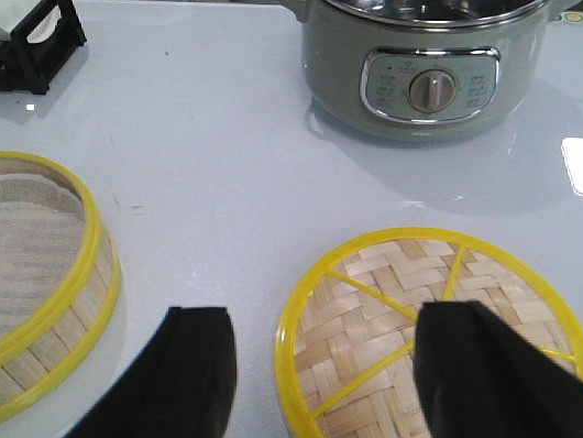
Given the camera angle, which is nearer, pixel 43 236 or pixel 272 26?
pixel 43 236

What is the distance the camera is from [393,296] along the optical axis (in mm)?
391

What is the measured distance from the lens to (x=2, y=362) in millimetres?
348

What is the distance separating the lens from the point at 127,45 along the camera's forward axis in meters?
0.698

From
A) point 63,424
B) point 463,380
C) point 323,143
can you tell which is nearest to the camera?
point 463,380

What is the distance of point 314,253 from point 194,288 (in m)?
0.103

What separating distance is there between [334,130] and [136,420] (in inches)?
20.11

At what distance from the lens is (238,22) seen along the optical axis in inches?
28.55

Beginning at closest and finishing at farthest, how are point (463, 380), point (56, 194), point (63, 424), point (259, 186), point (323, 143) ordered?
1. point (463, 380)
2. point (63, 424)
3. point (56, 194)
4. point (259, 186)
5. point (323, 143)

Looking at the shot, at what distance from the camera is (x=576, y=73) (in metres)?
0.619

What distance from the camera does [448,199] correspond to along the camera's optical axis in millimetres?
498

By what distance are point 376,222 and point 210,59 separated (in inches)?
12.81

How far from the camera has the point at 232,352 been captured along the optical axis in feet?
0.359

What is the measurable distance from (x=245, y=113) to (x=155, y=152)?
0.351 ft

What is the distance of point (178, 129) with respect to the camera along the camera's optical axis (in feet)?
1.912

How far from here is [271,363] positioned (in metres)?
0.400

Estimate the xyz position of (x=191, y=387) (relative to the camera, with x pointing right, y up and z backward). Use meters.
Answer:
(-0.015, -0.026, -0.086)

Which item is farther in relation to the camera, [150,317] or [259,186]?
[259,186]

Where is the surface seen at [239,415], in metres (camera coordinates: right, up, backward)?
(-0.035, -0.133, -0.376)

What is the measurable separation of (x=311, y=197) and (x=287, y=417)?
0.213m

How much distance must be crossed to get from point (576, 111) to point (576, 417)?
587 mm

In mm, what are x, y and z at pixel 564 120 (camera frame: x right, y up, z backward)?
(290, 104, -564)

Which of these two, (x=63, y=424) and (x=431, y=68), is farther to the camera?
(x=431, y=68)
